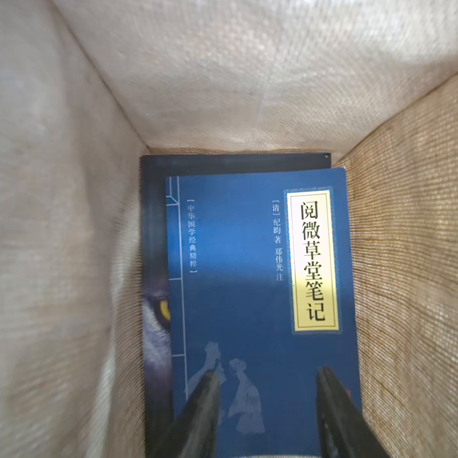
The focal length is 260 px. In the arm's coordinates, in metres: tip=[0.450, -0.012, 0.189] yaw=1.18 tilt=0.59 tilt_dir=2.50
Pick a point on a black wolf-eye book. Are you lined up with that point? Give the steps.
Black wolf-eye book: at (156, 315)
Where the gripper would land: (247, 322)
Gap right in the image ≈ -0.063 m
Gap up in the image ≈ 0.004 m
Image right, in the arm's axes = (cos(yaw), sin(yaw)) = (cos(1.18), sin(1.18)) = (0.381, 0.925)
Image up, in the arm's axes = (-sin(yaw), cos(yaw)) = (-0.925, 0.381)
Move = gap right × image right + gap up × image up = -0.063 × (0.381, 0.925) + 0.004 × (-0.925, 0.381) = (-0.028, -0.057) m
New position = tip + move = (0.450, -0.012) + (-0.028, -0.057) = (0.422, -0.069) m
Distance to move = √((-0.028)² + (-0.057)²) = 0.064 m
Lined up (within 0.02 m)? 0.064 ≥ 0.02, so no
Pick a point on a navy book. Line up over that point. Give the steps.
Navy book: at (248, 296)
Where the gripper would land: (247, 322)
Gap right in the image ≈ 0.000 m
Gap up in the image ≈ 0.016 m
Image right, in the arm's axes = (cos(yaw), sin(yaw)) = (cos(1.18), sin(1.18)) = (0.381, 0.925)
Image up, in the arm's axes = (-sin(yaw), cos(yaw)) = (-0.925, 0.381)
Move = gap right × image right + gap up × image up = 0.000 × (0.381, 0.925) + 0.016 × (-0.925, 0.381) = (-0.015, 0.006) m
New position = tip + move = (0.450, -0.012) + (-0.015, 0.006) = (0.435, -0.006) m
Distance to move = √((-0.015)² + 0.006²) = 0.016 m
Lined up before the move (within 0.02 m)? 0.016 < 0.02, so yes
